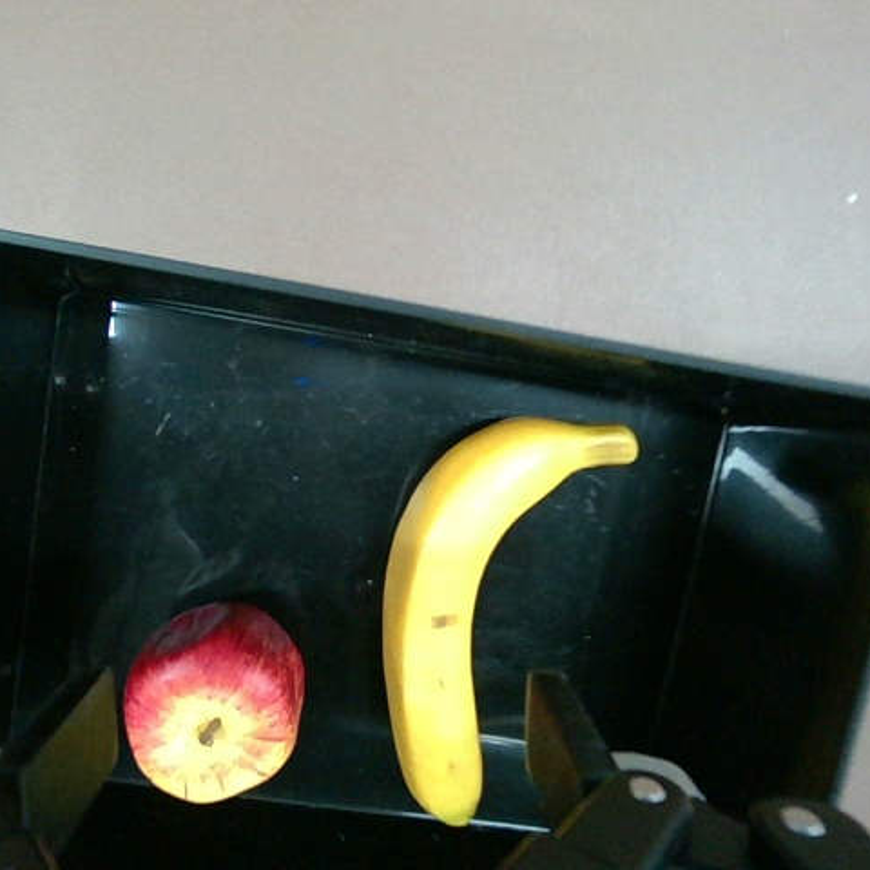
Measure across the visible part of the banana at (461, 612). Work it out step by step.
Actual size ~ 15.8 cm
Opposite edges: (397, 755), (550, 418)
Apparent size = sqrt((550 - 397)**2 + (755 - 418)**2) = 370 px
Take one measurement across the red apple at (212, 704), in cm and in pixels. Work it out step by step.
Actual size ~ 7.3 cm
Opposite edges: (212, 604), (212, 802)
Apparent size = 802 - 604 = 198 px
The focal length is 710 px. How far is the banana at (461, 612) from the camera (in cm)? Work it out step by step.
Depth = focal length * actual size / apparent size = 710 * 15.8 / 370 = 30.3 cm
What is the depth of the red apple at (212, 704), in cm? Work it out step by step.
Depth = focal length * actual size / apparent size = 710 * 7.3 / 198 = 26.2 cm
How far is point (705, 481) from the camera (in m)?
0.320
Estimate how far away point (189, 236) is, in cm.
29.5
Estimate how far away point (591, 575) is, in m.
0.324
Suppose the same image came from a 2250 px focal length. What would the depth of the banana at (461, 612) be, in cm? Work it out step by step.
Depth = focal length * actual size / apparent size = 2250 * 15.8 / 370 = 96.1 cm
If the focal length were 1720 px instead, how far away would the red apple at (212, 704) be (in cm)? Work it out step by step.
Depth = focal length * actual size / apparent size = 1720 * 7.3 / 198 = 63.4 cm
